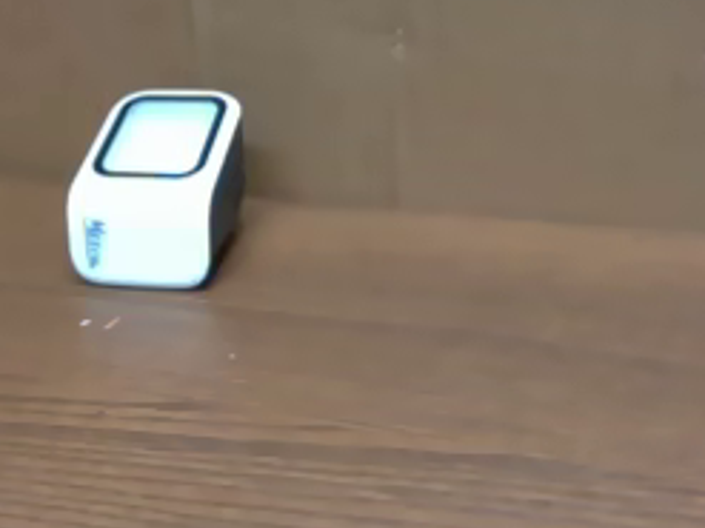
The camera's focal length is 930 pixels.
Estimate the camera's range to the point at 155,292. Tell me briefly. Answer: 55.4 centimeters from the camera.
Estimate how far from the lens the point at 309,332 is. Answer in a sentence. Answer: It's 50.7 centimeters away.
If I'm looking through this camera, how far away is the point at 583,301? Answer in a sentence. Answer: The camera is 53.3 centimeters from the point at 583,301.
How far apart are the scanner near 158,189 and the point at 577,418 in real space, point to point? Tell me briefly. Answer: Approximately 26.9 centimeters.
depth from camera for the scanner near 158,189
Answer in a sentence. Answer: That's 54.1 centimeters.
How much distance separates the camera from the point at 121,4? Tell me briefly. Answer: Depth: 66.3 centimeters.
